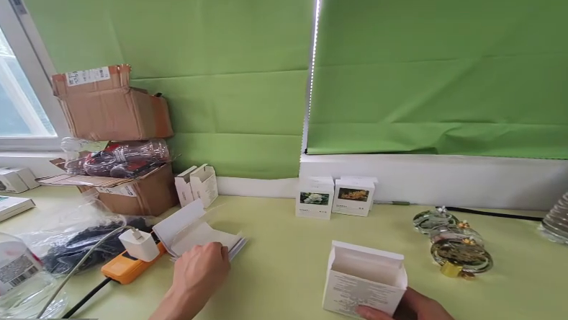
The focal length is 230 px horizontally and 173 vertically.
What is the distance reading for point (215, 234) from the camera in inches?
17.15

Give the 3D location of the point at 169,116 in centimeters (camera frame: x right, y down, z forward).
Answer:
(-31.2, -15.9, 57.8)

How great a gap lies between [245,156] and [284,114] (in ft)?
0.566

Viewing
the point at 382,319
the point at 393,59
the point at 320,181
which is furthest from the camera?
the point at 393,59

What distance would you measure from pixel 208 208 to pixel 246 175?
0.499 feet

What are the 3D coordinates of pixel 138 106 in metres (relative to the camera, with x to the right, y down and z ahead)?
(-0.331, -0.163, 0.470)

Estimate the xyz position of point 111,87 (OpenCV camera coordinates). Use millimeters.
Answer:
(-381, -215, 449)

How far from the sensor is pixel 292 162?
0.574 metres

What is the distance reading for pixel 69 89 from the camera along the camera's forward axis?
1.510 ft

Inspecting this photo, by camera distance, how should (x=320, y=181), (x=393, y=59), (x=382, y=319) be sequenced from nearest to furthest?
(x=382, y=319) < (x=320, y=181) < (x=393, y=59)

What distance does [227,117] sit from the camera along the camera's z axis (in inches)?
22.39

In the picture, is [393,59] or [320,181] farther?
[393,59]

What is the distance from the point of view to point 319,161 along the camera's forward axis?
0.612 meters

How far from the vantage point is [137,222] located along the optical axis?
0.441 meters

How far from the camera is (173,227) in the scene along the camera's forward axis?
1.354 feet

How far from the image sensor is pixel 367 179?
1.828 feet

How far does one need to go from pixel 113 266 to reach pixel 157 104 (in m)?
0.469

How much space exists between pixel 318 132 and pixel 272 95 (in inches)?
7.47

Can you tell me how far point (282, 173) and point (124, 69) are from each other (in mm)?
476

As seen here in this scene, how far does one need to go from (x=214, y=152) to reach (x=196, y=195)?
0.163 m

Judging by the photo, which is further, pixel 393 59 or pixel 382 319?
pixel 393 59

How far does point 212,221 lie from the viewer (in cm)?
51.6
